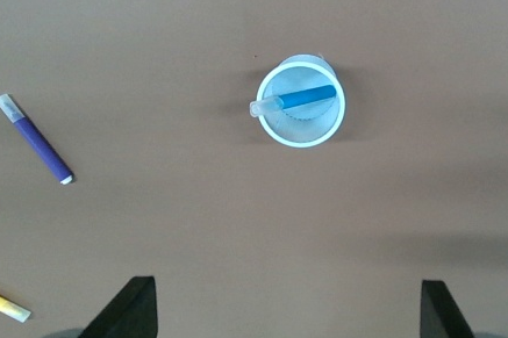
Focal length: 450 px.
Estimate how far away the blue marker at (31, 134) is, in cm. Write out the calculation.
Actual size ≈ 13.3 cm
Edge pixels: (0, 95), (69, 181)
Apparent size = √((69 − 0)² + (181 − 95)²) = 110 px
Distance = focal length × actual size ÷ apparent size = 450 × 13.3 ÷ 110 = 54.4 cm
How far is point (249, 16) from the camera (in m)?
0.529
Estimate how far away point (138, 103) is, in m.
0.558
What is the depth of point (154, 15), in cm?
52.9
